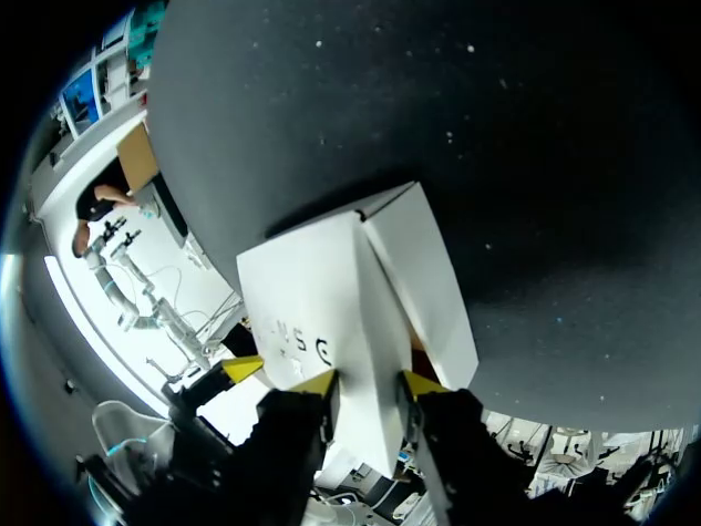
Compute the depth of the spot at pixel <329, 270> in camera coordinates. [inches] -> 3.8 in
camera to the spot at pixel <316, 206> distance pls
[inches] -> 6.1 in
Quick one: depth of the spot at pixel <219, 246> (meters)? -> 0.437 m
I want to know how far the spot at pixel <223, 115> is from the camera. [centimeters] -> 15.3 cm
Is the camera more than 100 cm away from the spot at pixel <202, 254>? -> yes
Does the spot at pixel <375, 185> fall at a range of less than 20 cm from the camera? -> yes
